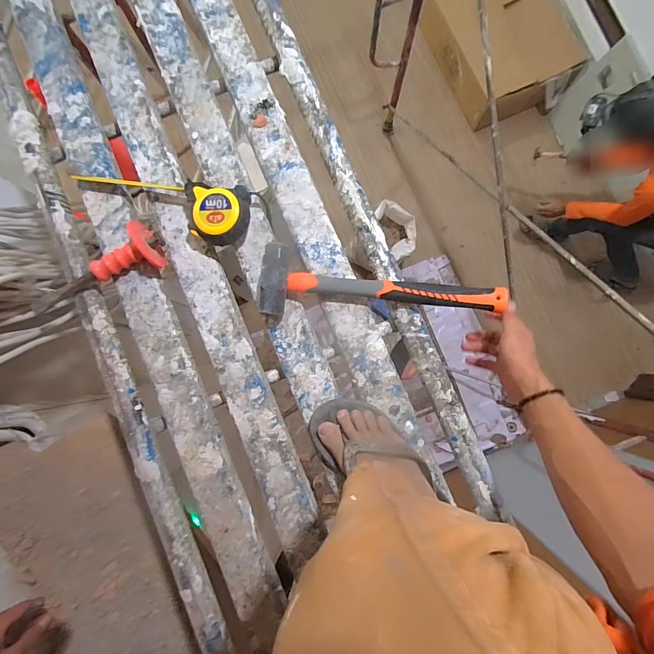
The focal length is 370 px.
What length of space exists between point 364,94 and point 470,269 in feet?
4.394

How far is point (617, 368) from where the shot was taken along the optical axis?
85.64 inches

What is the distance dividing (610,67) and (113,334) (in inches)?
107.10

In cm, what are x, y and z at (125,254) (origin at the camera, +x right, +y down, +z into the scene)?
(-30.6, -10.9, 56.6)

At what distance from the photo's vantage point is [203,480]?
56.0cm

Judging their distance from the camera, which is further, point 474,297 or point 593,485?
point 474,297

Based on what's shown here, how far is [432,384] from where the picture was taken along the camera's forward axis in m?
0.563

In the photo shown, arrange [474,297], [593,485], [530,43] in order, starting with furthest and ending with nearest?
[530,43] > [474,297] > [593,485]

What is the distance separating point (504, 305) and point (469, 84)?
2.285 meters

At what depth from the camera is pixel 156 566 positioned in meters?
0.701

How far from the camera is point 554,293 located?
223.7 centimetres

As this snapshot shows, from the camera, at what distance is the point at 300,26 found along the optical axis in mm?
2129

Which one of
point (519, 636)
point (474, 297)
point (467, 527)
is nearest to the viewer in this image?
point (519, 636)

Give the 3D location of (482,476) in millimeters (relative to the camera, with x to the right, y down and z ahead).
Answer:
(228, 221, 548)

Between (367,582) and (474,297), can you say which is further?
(474,297)

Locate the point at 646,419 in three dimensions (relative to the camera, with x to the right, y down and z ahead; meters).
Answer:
(1.221, 0.354, 1.422)

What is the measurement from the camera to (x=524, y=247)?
2.235 metres

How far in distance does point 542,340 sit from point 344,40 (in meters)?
2.212

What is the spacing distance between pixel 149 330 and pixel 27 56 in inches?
21.64

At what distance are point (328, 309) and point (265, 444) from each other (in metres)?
0.226

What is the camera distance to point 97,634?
683mm

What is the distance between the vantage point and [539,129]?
2330 millimetres

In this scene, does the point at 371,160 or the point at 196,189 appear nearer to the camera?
the point at 196,189
